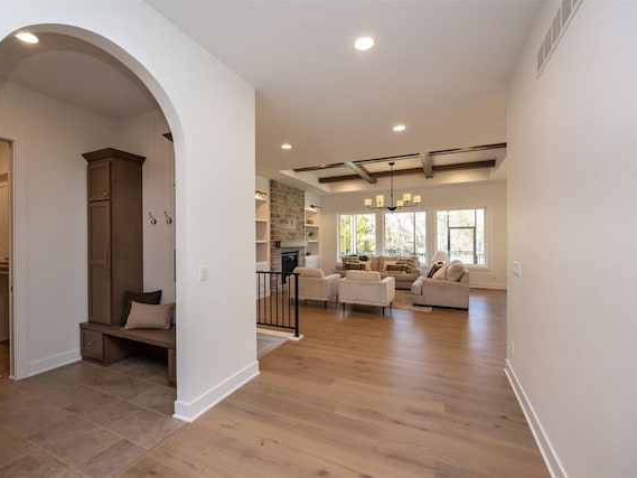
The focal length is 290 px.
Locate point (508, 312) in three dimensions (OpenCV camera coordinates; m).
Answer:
(1.82, 0.71, 2.89)

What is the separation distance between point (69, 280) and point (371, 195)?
775cm

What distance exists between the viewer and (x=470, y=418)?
2210 millimetres

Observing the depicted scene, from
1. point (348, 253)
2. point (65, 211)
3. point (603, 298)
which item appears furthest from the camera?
point (348, 253)

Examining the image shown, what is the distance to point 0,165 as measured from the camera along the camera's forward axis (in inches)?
149

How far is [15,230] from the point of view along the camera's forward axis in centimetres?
273

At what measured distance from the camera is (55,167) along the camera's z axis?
303cm

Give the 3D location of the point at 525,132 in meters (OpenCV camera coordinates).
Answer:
(1.57, -0.81, 2.30)

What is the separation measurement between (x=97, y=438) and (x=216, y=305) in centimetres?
112

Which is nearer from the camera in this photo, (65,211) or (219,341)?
(219,341)

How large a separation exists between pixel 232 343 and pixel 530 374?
7.67 ft

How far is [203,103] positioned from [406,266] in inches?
265

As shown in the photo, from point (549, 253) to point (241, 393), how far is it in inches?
98.5

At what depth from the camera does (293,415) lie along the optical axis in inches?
87.0

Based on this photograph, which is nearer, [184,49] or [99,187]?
[184,49]

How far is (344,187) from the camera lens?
9.22 m

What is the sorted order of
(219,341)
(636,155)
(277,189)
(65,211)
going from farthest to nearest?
(277,189), (65,211), (219,341), (636,155)

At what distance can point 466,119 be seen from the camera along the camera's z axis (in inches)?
149

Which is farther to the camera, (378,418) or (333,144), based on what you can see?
(333,144)

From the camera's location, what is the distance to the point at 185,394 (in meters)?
2.14

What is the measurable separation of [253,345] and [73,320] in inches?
82.0

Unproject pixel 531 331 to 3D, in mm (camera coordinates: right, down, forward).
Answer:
(1528, 669, 2179)

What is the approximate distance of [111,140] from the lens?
11.7ft
